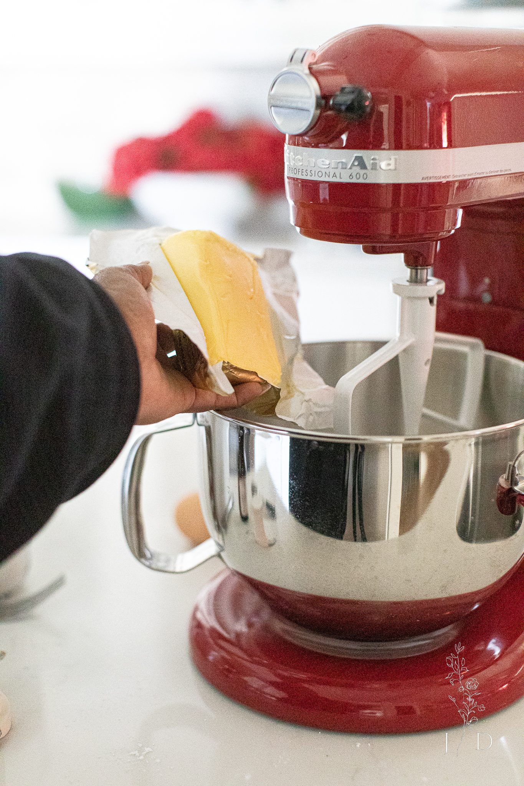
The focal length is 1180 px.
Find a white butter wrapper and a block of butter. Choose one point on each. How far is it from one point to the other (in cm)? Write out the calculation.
White butter wrapper: pixel (286, 336), depth ≈ 83.4 cm
Block of butter: pixel (226, 303), depth ≈ 75.0 cm
Difference in the image plane ≈ 4.4 cm
Depth difference = 83.4 − 75.0 = 8.4 cm
Straight-line distance = √(difference in the image plane² + depth difference²) = √(4.4² + 8.4²) = 9.5 cm
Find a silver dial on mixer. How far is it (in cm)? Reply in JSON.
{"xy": [295, 95], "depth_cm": 68.0}
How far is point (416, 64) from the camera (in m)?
0.69
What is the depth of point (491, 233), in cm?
88.2
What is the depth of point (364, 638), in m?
0.76
